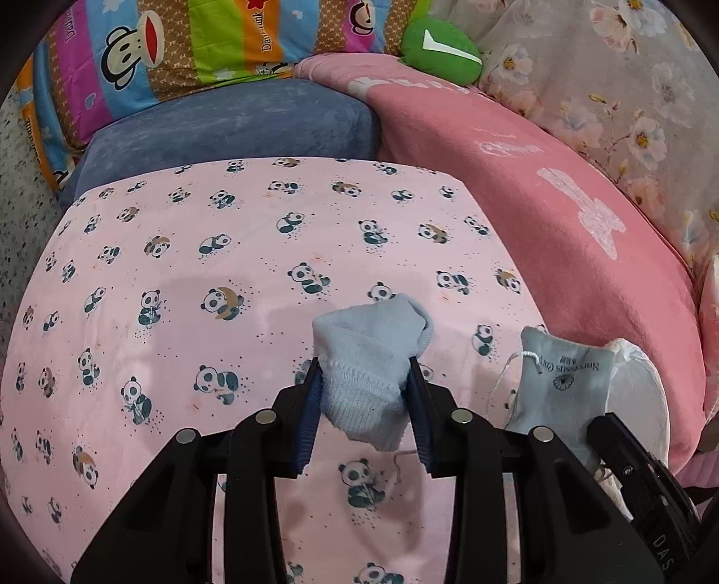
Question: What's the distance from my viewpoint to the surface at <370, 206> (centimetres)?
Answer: 30.0 cm

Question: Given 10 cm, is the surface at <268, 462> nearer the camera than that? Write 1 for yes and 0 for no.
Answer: 1

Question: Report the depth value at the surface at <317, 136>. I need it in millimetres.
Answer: 522 mm

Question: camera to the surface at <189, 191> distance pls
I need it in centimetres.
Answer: 27.2 cm

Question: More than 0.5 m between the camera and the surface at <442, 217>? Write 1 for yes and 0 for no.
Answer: 0

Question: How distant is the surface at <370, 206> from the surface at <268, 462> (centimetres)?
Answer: 28.0 cm

